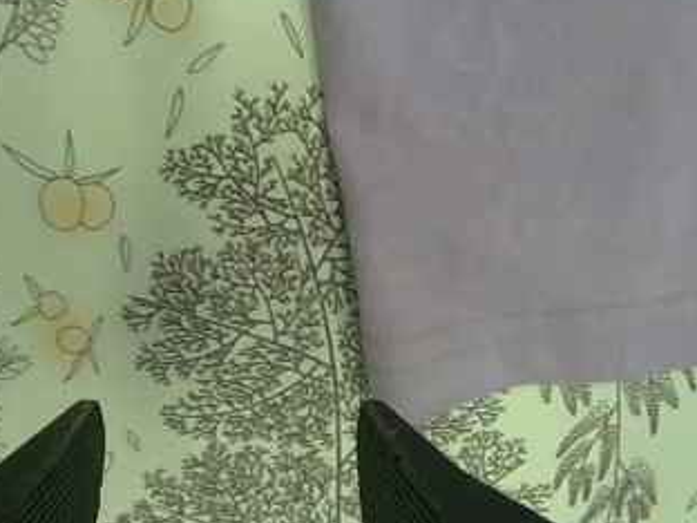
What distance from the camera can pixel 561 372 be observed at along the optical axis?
0.207 metres

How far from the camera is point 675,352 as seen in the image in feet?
0.690

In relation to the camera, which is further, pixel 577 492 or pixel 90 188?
pixel 577 492

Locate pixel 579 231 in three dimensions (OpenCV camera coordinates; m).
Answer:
(0.048, -0.006, 0.194)

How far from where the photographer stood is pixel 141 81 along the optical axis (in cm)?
16.5

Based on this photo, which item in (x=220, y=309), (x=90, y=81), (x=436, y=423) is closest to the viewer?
(x=90, y=81)

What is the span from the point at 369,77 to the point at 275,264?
4.3 cm

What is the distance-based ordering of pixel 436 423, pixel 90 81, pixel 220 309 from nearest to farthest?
pixel 90 81 < pixel 220 309 < pixel 436 423

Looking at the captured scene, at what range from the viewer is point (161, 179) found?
0.568 ft

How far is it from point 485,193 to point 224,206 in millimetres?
54

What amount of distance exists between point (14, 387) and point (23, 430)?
1.1cm

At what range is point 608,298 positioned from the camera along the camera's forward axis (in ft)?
0.662

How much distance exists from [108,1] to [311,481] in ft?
0.382

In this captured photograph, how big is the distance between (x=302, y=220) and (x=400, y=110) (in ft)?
0.096

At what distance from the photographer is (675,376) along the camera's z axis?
0.213m

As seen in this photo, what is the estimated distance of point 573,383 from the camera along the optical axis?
0.685ft

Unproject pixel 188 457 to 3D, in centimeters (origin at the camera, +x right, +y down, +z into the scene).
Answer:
(-3.7, 4.5, 19.8)

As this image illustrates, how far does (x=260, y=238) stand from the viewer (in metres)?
0.181

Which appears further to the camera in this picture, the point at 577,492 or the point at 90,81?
the point at 577,492

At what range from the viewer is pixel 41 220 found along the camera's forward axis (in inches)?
6.75

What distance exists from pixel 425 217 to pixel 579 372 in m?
0.055

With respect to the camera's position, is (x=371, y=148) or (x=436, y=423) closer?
(x=371, y=148)

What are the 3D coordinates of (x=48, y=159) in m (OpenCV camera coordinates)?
(-0.059, -0.020, 0.167)
